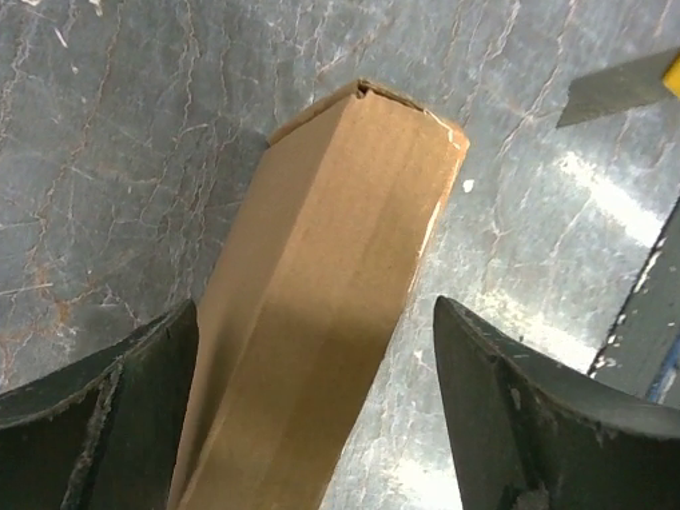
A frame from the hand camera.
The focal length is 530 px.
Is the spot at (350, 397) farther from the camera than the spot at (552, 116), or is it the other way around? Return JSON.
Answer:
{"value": "spot at (552, 116)"}
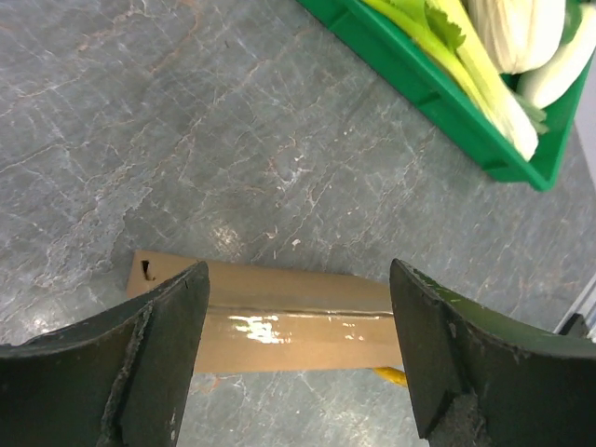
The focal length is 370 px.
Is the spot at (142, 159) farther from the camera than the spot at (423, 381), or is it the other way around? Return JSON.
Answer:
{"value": "spot at (142, 159)"}
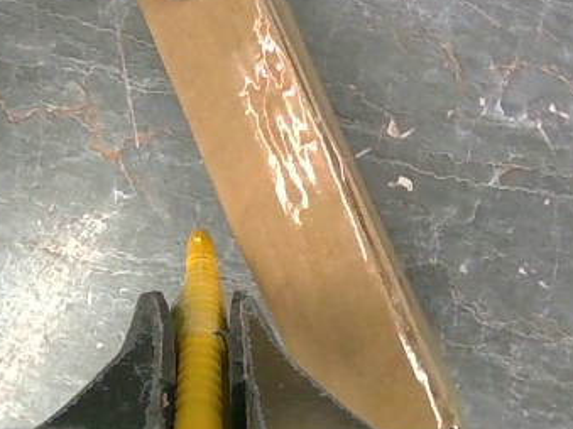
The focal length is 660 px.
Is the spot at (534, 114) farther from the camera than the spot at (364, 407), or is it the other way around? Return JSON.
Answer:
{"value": "spot at (534, 114)"}
